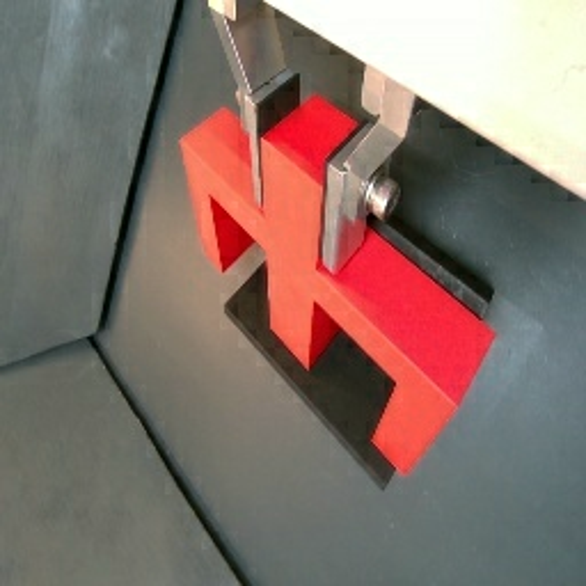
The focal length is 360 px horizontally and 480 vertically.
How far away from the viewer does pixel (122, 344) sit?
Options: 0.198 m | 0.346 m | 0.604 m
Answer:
0.346 m
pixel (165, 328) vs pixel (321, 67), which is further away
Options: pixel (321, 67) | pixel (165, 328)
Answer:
pixel (165, 328)
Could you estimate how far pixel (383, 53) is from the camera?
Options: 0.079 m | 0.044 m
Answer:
0.079 m
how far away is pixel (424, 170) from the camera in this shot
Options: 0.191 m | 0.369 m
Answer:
0.191 m
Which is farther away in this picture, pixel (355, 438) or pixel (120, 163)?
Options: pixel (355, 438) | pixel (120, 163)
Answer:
pixel (120, 163)
